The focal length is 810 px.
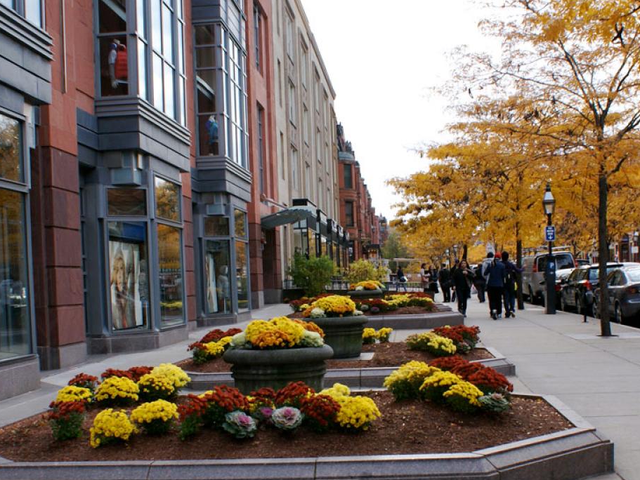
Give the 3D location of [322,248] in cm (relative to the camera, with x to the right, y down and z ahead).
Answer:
(12, 55, 4948)

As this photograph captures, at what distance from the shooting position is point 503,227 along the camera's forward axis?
3161cm

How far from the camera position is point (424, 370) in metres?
7.41

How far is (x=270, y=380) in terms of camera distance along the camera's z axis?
798 cm

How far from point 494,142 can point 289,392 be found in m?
16.9

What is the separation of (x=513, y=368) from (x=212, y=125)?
12.9 meters

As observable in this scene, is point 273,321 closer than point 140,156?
Yes

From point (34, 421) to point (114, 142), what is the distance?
882cm

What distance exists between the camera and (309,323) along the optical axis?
9.80 metres

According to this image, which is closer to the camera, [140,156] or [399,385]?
[399,385]

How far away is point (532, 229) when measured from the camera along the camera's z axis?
32.3 meters

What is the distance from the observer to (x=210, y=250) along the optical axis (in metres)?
21.4

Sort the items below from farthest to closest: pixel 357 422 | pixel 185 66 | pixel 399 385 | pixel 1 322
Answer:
pixel 185 66, pixel 1 322, pixel 399 385, pixel 357 422

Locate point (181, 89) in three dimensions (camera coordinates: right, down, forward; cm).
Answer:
(-313, -341, 1826)

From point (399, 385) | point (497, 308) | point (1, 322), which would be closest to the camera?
point (399, 385)

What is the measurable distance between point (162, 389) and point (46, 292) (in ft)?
18.6

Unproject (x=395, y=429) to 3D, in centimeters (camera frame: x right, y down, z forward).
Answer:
(60, 151, 638)

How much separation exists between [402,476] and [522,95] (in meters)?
14.9

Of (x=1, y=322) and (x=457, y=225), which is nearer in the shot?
(x=1, y=322)

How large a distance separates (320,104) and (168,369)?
2021 inches

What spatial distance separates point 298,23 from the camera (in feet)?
150

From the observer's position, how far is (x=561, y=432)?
6.19 metres

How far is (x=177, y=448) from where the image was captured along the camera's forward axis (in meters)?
5.97
